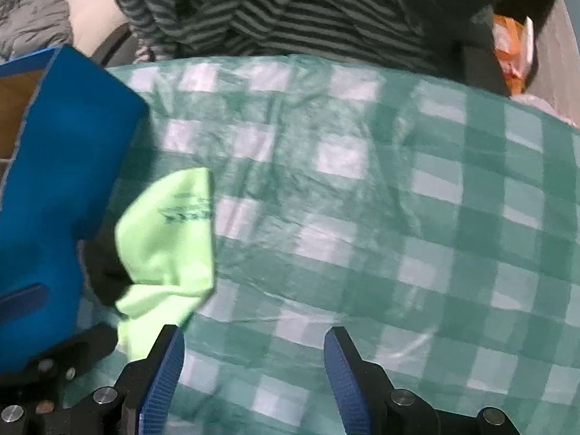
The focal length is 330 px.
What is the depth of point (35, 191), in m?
0.199
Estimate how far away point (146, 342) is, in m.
0.240
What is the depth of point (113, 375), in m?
0.259
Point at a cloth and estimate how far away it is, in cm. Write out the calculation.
Position in the image: (164, 233)
Endpoints: (123, 264), (213, 262)
Size in the image = √((213 - 123)² + (264 - 262)²) = 90 px
Real size ≈ 6.7 cm
Distance = focal length × real size / size in the image = 330 × 6.7 / 90 = 24.6 cm
